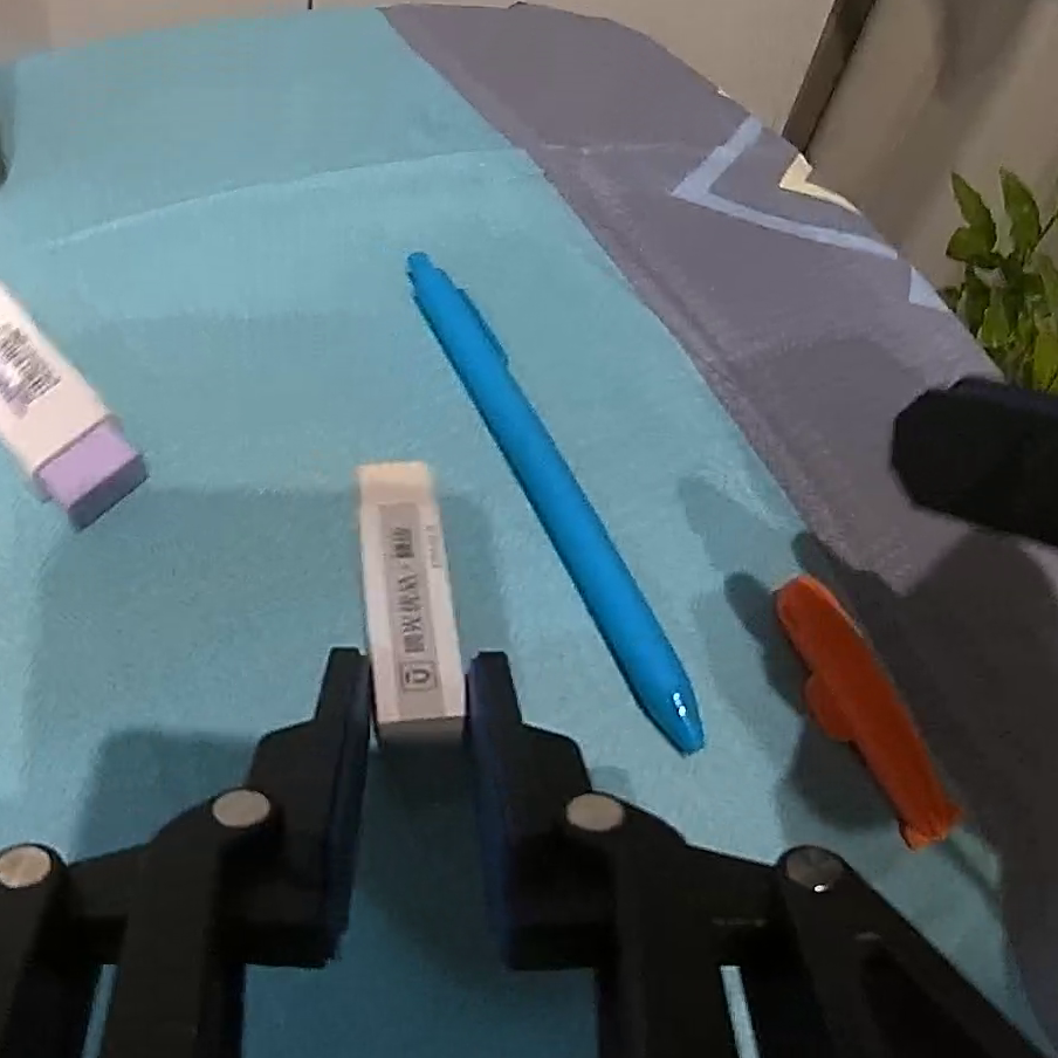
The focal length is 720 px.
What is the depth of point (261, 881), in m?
0.071
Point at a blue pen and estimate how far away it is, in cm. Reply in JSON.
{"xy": [545, 494], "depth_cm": 15.0}
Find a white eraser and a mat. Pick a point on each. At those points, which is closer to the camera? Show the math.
White eraser: at (405, 589), depth: about 12.8 cm
Mat: at (236, 219), depth: about 20.0 cm
Compare the depths: 12.8 < 20.0
Closer to the camera: white eraser
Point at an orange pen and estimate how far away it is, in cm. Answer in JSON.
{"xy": [863, 705], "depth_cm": 12.4}
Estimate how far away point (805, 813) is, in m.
0.119
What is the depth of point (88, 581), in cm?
13.3
